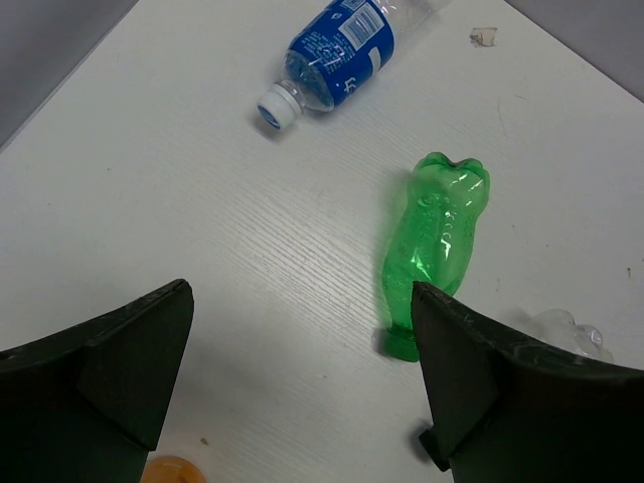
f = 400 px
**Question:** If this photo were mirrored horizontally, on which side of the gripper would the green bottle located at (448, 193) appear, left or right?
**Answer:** Left

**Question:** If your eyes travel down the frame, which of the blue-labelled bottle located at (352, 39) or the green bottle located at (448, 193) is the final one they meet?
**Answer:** The green bottle

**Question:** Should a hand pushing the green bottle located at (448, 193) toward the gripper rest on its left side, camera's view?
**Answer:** No

